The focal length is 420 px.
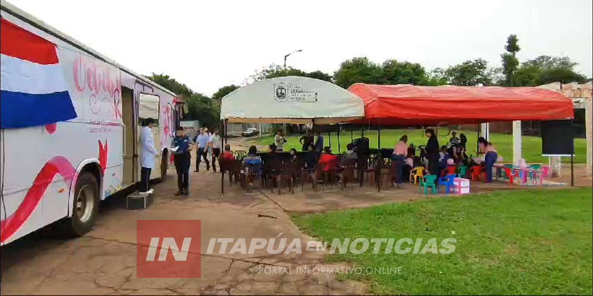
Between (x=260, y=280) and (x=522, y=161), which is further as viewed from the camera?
(x=522, y=161)

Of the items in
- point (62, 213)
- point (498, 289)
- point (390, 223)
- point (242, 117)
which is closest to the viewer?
point (498, 289)

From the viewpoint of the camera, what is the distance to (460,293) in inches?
163

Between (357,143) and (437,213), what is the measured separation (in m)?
7.23

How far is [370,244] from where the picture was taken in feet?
19.0

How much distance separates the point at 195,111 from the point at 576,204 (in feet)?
163

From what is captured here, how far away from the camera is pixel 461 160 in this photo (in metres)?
12.8

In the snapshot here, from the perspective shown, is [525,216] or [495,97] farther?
[495,97]

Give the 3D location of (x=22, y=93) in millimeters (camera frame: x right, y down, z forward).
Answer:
(-2843, -569, 4398)

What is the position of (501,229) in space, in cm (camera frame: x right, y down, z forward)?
(307, 123, 636)

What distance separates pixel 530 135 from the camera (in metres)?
11.9

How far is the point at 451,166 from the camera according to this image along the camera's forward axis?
11602 millimetres

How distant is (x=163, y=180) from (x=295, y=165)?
4884 millimetres

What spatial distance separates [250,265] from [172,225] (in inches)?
99.6

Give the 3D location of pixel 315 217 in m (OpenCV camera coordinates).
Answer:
(0.34, 1.22, 7.41)

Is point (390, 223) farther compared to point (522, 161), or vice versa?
point (522, 161)

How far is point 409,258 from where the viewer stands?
5180 millimetres

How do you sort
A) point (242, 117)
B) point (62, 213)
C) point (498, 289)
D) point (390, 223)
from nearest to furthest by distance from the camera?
point (498, 289) < point (62, 213) < point (390, 223) < point (242, 117)

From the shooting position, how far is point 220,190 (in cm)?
1100

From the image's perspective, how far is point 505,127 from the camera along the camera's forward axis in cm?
1427

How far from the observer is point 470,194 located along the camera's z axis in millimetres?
9719

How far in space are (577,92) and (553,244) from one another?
78.3 inches

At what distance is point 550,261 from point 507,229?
1.32 m
